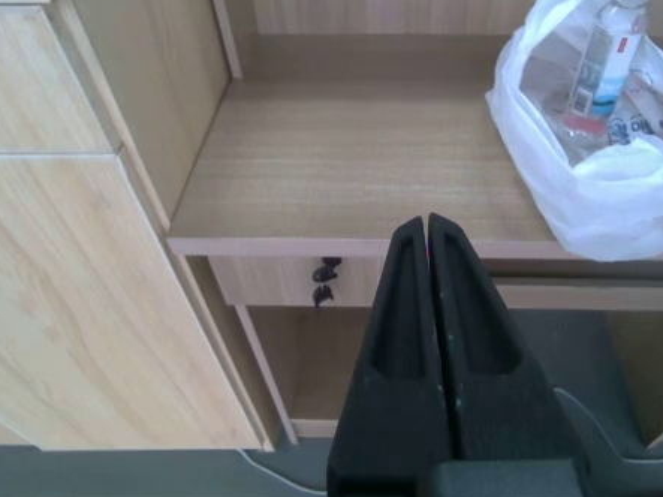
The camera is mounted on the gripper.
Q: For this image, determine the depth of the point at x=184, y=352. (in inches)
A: About 25.4 in.
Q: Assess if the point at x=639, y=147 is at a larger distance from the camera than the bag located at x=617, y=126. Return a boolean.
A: False
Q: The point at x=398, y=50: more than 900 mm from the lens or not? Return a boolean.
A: False
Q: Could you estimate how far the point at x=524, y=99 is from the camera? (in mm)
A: About 456 mm.
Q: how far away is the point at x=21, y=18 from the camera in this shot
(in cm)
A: About 34.4 cm.
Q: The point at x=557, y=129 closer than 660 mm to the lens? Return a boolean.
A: True
